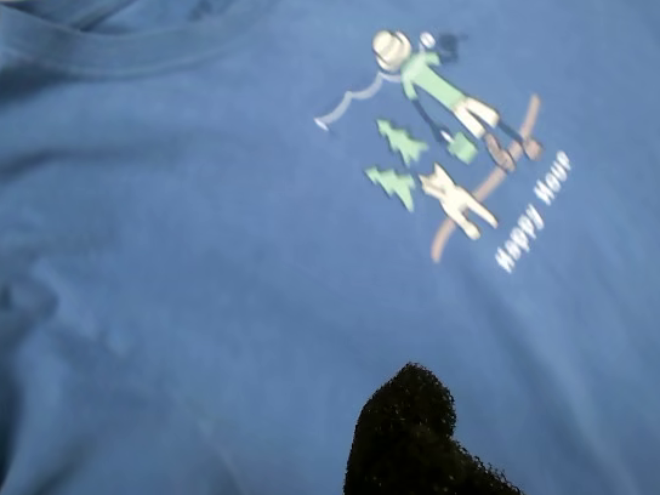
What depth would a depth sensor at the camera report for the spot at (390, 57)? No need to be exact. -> 23 centimeters
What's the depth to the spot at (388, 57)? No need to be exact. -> 23 centimeters
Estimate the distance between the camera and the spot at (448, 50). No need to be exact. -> 23 centimeters
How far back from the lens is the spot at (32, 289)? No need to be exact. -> 20 centimeters
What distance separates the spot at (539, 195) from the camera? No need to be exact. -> 22 centimeters
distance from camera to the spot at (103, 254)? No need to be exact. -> 21 centimeters
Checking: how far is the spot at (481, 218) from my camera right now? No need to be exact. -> 21 centimeters
